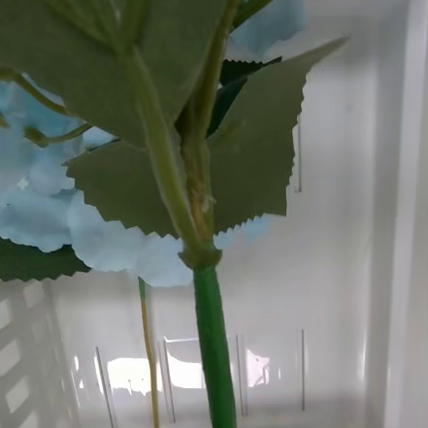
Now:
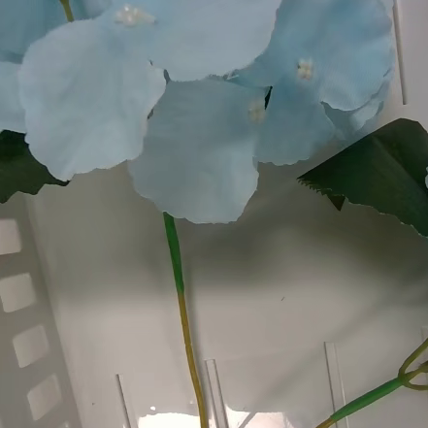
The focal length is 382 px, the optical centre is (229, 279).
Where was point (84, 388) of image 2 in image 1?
[73, 354]
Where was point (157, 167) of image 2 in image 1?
[143, 262]
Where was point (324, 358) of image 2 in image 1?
[235, 344]
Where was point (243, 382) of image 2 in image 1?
[181, 356]
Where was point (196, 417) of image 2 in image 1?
[149, 376]
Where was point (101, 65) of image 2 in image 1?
[122, 231]
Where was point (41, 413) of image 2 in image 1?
[47, 372]
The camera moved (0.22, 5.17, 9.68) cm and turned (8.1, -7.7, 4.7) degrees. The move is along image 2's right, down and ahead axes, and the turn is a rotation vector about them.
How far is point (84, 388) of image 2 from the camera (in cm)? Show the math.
Same point in image 1: (73, 354)
Lens distortion: small
With the camera's turn undone = (73, 354) rotated by (-8.1, 7.7, -4.7) degrees = (134, 418)
Shift in x = 134 − 84 = 50 px
Pixels from centre = 134 − 229 = -95 px
Depth = (focal length × move right − pixels from centre × move ahead) / shift = (382 × 0.22 − (-95) × 9.68) / 50 = (84.04 − (-919.6)) / 50 = 1003.64 / 50 = 20.1 cm
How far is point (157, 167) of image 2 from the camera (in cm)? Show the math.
Same point in image 1: (143, 262)
Lens distortion: small
With the camera's turn undone = (143, 262) rotated by (-8.1, 7.7, -4.7) degrees = (197, 321)
Shift in y = 321 − 167 = 154 px
Pixels from centre = 321 − 279 = 42 px
Depth = (focal length × move down − pixels from centre × move ahead) / shift = (382 × 5.17 − 42 × 9.68) / 154 = (1974.94 − 406.56) / 154 = 1568.38 / 154 = 10.2 cm
